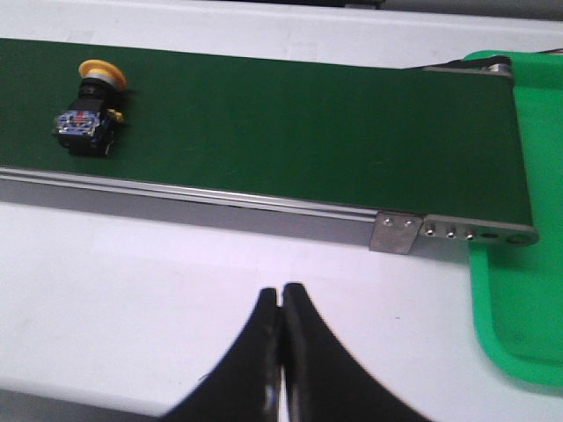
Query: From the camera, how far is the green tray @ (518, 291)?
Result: 354 millimeters
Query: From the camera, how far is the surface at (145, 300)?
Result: 367 millimeters
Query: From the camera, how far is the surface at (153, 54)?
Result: 415 millimeters
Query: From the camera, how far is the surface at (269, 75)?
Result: 396 millimeters
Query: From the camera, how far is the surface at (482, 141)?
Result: 349 millimeters
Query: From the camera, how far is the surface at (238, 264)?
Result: 380 millimeters
